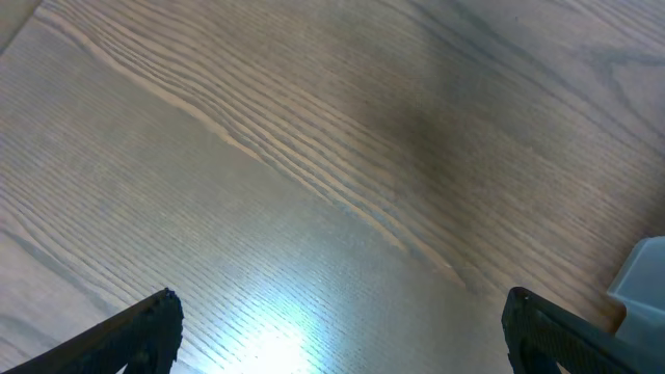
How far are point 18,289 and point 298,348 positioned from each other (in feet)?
0.884

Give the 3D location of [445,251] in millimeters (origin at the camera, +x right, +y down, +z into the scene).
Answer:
(99, 58, 303)

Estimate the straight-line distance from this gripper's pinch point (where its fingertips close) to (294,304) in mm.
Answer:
222

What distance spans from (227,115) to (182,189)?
0.082 m

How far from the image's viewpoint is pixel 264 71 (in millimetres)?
330

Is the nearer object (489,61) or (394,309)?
(394,309)

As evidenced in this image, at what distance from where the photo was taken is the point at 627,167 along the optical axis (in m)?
0.307

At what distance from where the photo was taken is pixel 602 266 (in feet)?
0.977

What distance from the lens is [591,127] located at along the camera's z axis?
0.313 metres

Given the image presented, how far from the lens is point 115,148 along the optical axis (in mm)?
326

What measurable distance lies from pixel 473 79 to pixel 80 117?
387 millimetres

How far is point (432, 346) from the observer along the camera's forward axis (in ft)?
0.965

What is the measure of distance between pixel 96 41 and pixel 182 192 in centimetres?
18.5

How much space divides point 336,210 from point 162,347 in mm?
228

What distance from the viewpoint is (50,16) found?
34.6cm

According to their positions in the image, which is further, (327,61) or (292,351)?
(327,61)

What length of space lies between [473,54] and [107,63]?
14.33 inches

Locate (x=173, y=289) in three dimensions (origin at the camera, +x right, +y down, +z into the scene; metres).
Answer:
(-0.149, 0.093, 0.308)

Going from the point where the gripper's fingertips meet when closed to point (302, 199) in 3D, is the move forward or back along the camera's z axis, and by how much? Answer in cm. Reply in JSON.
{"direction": "forward", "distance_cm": 21.8}

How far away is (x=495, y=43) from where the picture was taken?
1.069ft

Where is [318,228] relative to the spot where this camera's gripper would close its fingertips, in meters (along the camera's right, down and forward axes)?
(-0.014, 0.003, 0.214)

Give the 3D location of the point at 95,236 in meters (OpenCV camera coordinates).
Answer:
(-0.227, 0.046, 0.316)

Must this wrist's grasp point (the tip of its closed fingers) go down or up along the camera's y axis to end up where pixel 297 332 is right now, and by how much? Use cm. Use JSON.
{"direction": "down", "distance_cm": 9.5}

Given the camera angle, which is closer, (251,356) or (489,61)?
(251,356)

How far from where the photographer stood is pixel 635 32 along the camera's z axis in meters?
0.322
